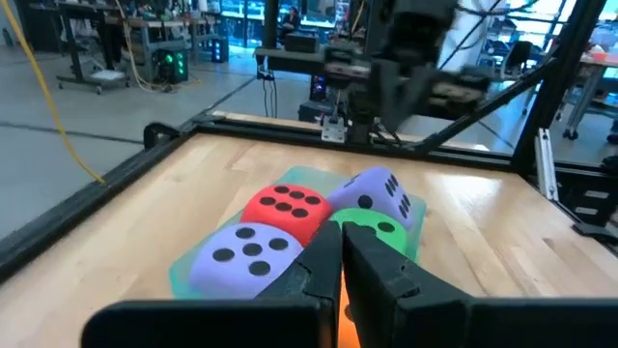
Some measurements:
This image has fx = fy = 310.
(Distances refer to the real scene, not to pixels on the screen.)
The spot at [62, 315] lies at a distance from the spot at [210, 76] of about 496 centimeters.
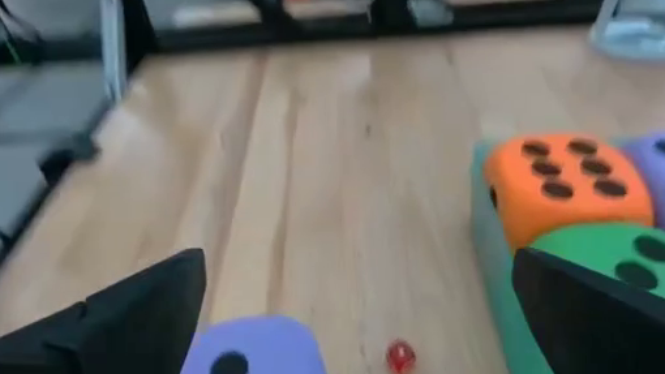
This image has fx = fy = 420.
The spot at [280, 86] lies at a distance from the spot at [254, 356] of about 38 centimeters.
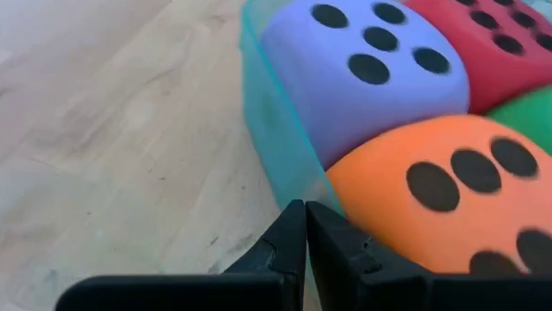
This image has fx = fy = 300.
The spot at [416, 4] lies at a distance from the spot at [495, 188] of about 10 centimeters.
